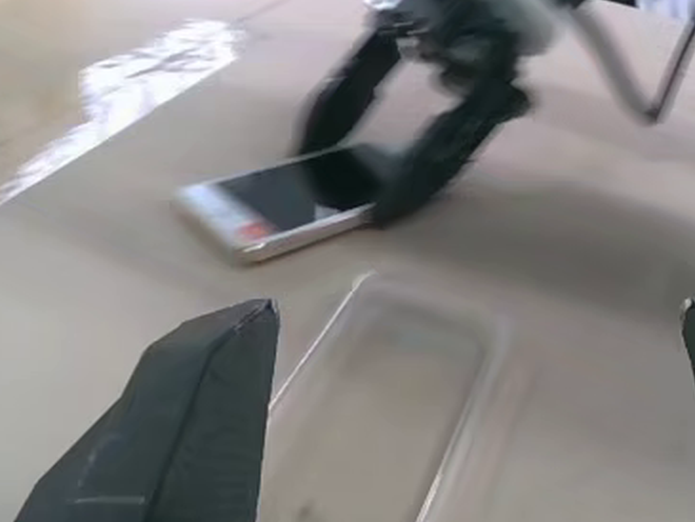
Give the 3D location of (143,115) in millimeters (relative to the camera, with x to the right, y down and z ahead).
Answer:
(-100, -72, 386)

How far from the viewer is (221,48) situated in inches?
18.17

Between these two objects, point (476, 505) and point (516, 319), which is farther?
point (516, 319)

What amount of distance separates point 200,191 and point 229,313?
0.770ft

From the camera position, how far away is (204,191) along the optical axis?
0.32 meters

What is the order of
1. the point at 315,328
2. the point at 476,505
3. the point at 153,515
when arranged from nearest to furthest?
1. the point at 153,515
2. the point at 476,505
3. the point at 315,328

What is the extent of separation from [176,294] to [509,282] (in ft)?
0.42

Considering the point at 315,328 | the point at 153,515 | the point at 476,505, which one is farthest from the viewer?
the point at 315,328

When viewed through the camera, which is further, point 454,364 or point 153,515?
point 454,364

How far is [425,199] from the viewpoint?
0.32 meters

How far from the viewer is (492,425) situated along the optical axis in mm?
235

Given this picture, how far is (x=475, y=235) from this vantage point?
0.32 metres

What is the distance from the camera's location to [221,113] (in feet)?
1.29

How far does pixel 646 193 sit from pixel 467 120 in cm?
11.7

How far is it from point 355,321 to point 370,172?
94 millimetres

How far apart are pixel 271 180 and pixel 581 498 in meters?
0.19

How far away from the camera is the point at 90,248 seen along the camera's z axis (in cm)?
29.7

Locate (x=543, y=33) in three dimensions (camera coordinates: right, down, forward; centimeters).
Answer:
(7.7, -8.9, 29.1)

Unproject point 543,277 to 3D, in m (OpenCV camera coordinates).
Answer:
(0.080, 0.007, 0.302)

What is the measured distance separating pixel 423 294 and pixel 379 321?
0.082ft

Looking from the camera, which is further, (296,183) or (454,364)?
(296,183)

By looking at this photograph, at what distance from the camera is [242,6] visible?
520 millimetres

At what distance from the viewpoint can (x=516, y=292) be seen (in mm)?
292
